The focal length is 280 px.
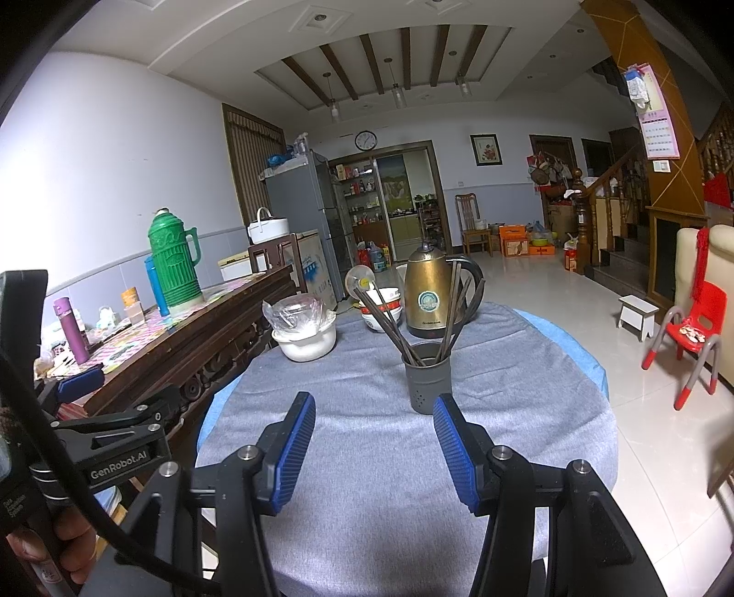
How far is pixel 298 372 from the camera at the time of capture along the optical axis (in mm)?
683

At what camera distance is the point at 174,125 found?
4.578ft

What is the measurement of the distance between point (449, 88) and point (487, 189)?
185.5cm

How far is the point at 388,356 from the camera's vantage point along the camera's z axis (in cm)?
66.9

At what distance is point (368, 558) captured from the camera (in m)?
0.237

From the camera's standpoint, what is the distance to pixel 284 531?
11.08 inches

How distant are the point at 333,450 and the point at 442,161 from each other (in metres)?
4.854

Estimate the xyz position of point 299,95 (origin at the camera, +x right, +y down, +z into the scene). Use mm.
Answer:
(-938, -2967, 2685)

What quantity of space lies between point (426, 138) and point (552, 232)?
2.624 meters

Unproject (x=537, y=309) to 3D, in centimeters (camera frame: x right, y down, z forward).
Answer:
(138.0, -11.8, 205.5)

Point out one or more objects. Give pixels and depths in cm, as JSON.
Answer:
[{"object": "brass-coloured kettle", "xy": [429, 294], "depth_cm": 66.6}, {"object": "round bench", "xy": [367, 459], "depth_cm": 38.7}, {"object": "dark grey holder", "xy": [425, 383], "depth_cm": 42.5}]

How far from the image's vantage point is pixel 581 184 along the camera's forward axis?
215.7 centimetres

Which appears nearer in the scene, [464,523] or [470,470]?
[470,470]

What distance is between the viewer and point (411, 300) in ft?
2.308

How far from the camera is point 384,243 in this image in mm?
4729

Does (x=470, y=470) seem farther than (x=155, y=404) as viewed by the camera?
No

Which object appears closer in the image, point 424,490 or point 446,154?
point 424,490

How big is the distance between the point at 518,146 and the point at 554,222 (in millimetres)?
1478
